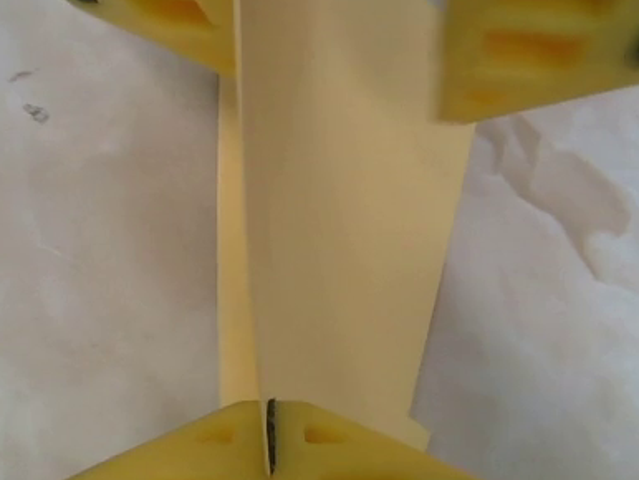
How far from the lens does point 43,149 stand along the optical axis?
0.13 metres

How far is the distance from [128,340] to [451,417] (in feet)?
0.22

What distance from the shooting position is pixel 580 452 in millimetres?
144

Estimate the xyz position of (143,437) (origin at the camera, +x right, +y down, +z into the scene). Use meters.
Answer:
(-0.031, 0.035, 0.115)

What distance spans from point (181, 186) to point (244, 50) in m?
0.06

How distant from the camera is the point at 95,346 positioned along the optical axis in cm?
11.8

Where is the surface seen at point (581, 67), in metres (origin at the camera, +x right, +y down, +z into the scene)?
(0.028, -0.019, 0.071)

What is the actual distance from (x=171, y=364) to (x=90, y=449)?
0.79 inches

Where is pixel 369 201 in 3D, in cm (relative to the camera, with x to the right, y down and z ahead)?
(1.1, -0.9, 14.4)

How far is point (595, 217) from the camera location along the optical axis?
0.17 meters

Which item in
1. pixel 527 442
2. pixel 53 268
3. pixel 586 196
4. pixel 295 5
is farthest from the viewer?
pixel 586 196

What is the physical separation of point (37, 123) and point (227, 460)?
0.09m

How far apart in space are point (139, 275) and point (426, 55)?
96mm

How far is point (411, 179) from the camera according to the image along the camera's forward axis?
0.15 metres

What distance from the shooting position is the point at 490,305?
0.493 ft

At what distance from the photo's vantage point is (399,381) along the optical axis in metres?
0.14

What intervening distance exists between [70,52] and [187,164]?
3.7 cm

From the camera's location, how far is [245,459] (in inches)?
2.94

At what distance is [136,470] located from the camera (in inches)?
2.81

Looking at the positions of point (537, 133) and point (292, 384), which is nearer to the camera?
point (292, 384)

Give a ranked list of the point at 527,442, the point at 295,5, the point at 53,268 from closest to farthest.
the point at 295,5 < the point at 53,268 < the point at 527,442

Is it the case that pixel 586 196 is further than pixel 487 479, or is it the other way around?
pixel 586 196

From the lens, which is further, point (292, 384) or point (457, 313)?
point (457, 313)
